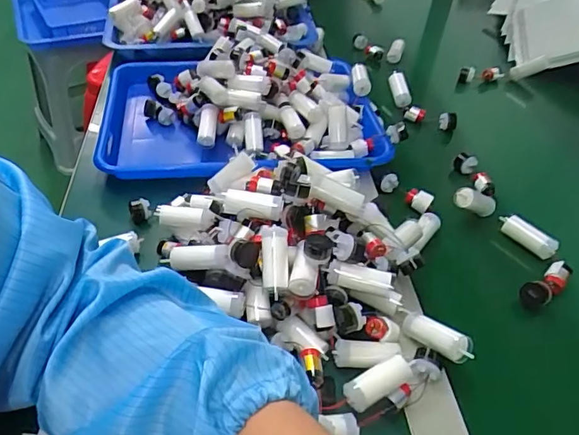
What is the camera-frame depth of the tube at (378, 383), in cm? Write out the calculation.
Edge pixels: (346, 402), (408, 362)
Physical size across the view ~ 5.2 cm
Apparent size = sqrt((408 - 346)**2 + (402 - 362)**2) = 74 px
Focal length ~ 490 px
Depth = focal length * physical size / apparent size = 490 * 5.2 / 74 = 34.4 cm
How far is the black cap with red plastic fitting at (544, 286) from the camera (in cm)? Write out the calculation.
Edge pixels: (521, 304), (570, 267)
Physical size across the view ~ 5.5 cm
Apparent size = sqrt((570 - 521)**2 + (304 - 267)**2) = 61 px
Depth = focal length * physical size / apparent size = 490 * 5.5 / 61 = 44.2 cm
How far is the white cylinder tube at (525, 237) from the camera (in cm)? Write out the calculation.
Edge pixels: (498, 218), (555, 253)
Physical size across the view ~ 6.6 cm
Apparent size = sqrt((555 - 498)**2 + (253 - 218)**2) = 67 px
Depth = focal length * physical size / apparent size = 490 * 6.6 / 67 = 48.3 cm
